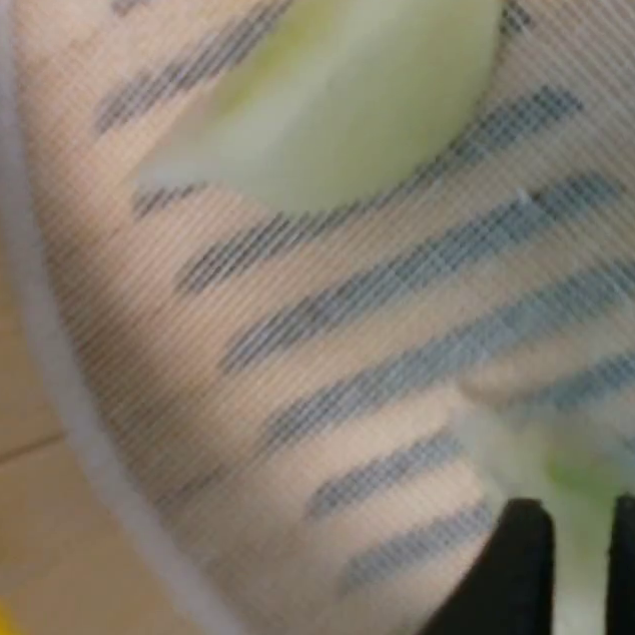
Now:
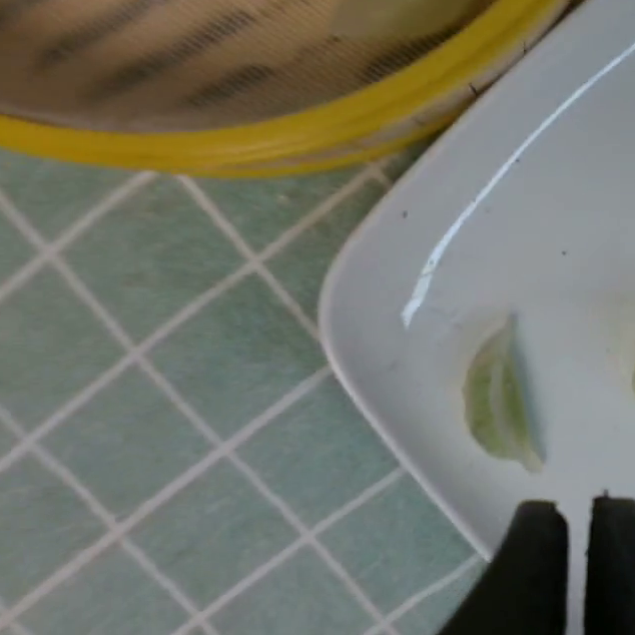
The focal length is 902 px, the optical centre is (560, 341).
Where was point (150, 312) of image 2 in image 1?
out of view
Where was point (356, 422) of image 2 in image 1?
out of view
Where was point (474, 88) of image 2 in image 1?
out of view
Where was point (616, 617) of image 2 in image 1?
on the gripper
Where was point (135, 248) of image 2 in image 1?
out of view
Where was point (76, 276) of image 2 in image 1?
out of view
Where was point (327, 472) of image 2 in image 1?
out of view
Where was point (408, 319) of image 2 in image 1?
out of view
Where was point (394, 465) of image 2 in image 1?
out of view
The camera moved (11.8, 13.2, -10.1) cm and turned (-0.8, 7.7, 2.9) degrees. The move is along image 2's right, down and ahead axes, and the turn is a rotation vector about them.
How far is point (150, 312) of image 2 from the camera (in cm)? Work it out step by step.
Match in image 1: out of view, so can't triangulate
Depth by eye ≈ 27.9 cm
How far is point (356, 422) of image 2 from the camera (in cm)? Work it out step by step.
Match in image 1: out of view, so can't triangulate
Depth by eye ≈ 28.8 cm
